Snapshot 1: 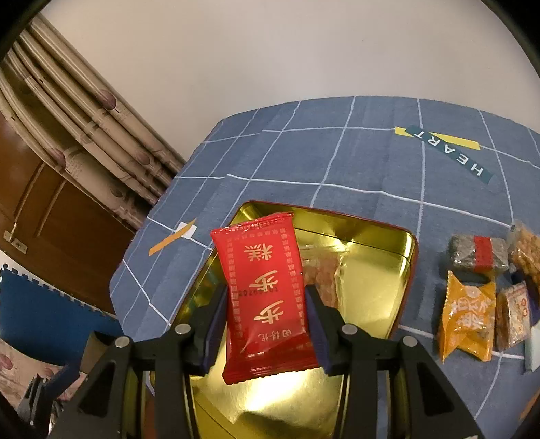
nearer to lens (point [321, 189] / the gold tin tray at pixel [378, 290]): gold tin tray at pixel [378, 290]
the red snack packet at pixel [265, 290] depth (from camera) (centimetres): 11.2
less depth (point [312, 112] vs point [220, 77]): point [312, 112]
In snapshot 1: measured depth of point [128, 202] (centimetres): 83.6
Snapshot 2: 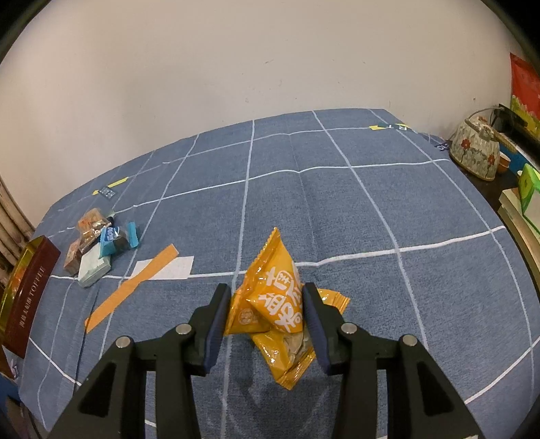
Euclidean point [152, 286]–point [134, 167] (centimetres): 37.6
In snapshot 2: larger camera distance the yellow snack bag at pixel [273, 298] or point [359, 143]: point [359, 143]
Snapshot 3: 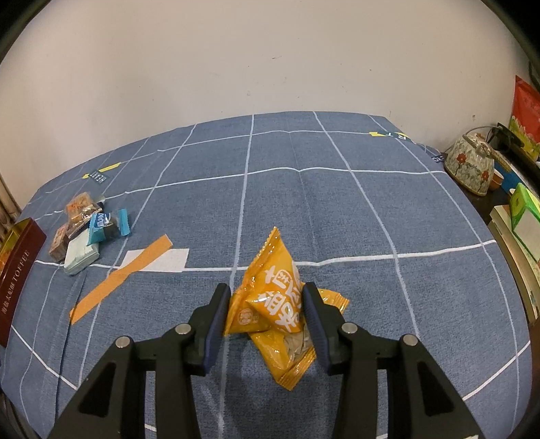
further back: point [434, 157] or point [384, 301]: point [434, 157]
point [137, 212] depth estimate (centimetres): 21.3
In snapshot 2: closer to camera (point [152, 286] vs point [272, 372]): point [272, 372]
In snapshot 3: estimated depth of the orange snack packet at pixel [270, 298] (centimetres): 9.9
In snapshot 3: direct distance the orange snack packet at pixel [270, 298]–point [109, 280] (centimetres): 15.6
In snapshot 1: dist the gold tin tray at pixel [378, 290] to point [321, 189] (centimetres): 13.8
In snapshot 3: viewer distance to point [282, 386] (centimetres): 8.7
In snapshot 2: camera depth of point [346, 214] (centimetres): 17.5
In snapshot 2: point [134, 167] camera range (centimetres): 40.6
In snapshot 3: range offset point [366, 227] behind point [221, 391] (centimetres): 7.9
